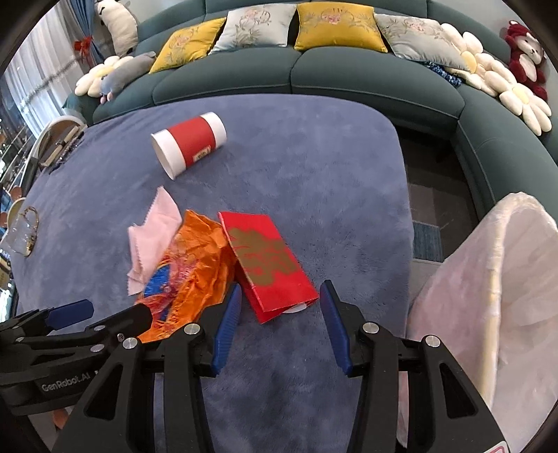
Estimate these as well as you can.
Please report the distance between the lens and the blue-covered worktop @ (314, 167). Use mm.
Somewhere near 237 mm.
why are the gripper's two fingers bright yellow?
they aren't yellow, the gripper's fingers are blue.
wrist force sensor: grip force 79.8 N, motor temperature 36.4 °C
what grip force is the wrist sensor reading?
79.8 N
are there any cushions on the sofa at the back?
yes, there are several cushions along the sofa.
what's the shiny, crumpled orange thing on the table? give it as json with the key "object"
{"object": "crumpled wrapper"}
